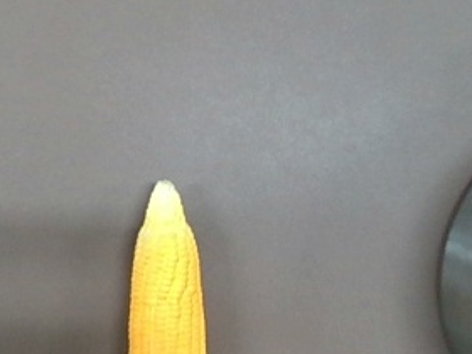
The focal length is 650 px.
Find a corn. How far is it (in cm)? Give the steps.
Pixel: (169, 327)
Endpoints: (128, 344), (206, 344)
Apparent size = 206 − 128 = 78 px
Real size ≈ 4.6 cm
Depth = focal length × real size ÷ apparent size = 650 × 4.6 ÷ 78 = 38.3 cm
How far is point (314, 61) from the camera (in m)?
0.403
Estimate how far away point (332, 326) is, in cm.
41.6
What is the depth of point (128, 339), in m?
0.421
